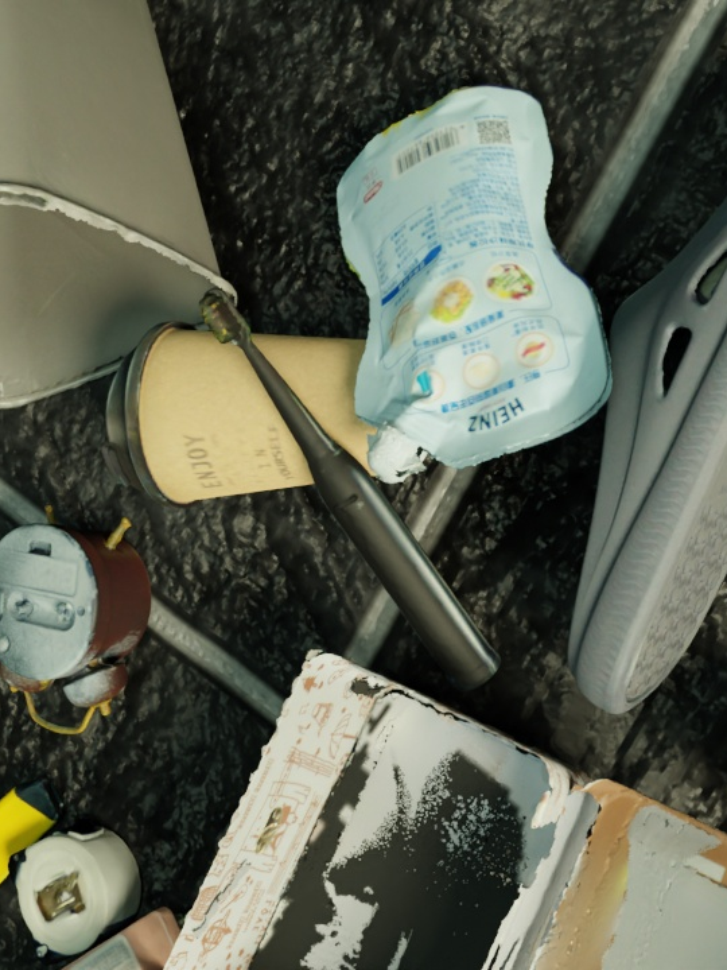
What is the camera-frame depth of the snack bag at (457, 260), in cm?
53.1
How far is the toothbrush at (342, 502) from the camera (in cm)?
54.4
